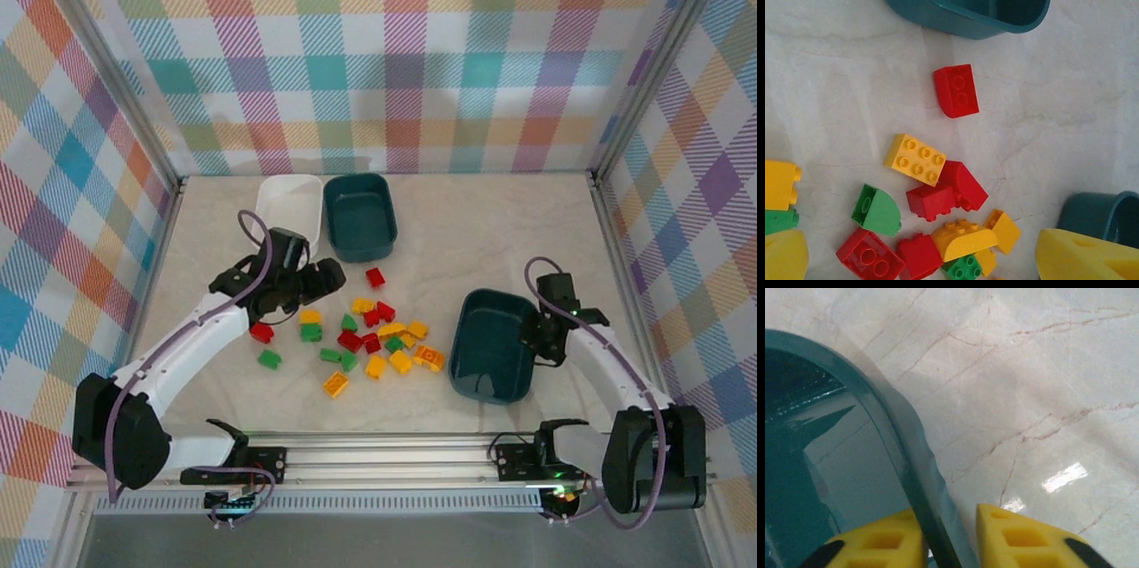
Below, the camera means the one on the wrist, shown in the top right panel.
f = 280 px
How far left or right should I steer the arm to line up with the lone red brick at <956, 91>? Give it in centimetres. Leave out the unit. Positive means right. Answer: +3.4
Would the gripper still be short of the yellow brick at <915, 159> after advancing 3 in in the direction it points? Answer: yes
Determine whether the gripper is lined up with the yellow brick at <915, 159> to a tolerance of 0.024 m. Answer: no
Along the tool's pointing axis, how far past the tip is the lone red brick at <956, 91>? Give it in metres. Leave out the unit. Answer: 0.189
